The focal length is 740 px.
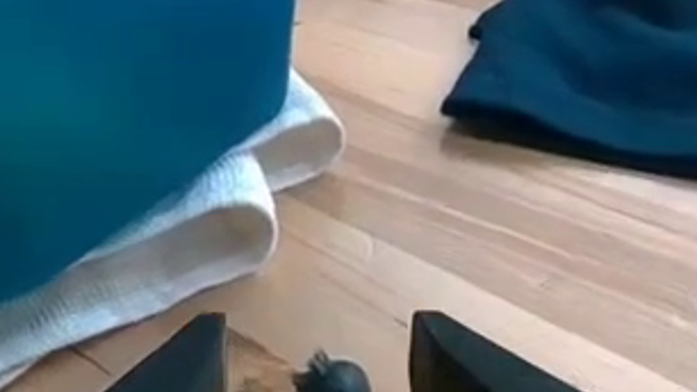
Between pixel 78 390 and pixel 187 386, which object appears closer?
pixel 187 386

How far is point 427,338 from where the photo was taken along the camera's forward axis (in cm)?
9.8

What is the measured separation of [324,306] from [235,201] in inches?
1.25

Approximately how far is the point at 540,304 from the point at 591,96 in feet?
0.30

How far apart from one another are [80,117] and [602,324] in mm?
118

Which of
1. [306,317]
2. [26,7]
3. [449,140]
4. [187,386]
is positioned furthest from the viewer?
[449,140]

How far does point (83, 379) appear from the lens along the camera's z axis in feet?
0.51

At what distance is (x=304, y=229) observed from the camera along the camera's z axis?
7.68 inches

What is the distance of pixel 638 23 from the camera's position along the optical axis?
264 millimetres

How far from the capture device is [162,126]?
158 mm

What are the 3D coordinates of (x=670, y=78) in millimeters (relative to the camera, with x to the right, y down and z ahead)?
(97, -36, 240)

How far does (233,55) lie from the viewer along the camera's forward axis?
172 millimetres

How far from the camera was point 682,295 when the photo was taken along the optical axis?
0.17 meters

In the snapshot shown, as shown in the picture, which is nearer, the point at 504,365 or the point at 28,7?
the point at 504,365

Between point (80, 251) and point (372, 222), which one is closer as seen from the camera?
point (80, 251)

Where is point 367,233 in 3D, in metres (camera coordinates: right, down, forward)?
(0.004, 0.010, 0.193)

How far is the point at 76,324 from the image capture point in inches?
6.21

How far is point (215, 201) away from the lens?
0.17 m

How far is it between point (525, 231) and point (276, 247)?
0.205ft

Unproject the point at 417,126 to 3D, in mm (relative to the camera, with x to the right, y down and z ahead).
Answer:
(21, -21, 234)

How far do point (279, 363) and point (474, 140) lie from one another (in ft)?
0.33

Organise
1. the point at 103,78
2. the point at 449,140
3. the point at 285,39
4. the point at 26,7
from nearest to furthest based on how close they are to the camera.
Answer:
the point at 26,7, the point at 103,78, the point at 285,39, the point at 449,140

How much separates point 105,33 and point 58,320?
65mm
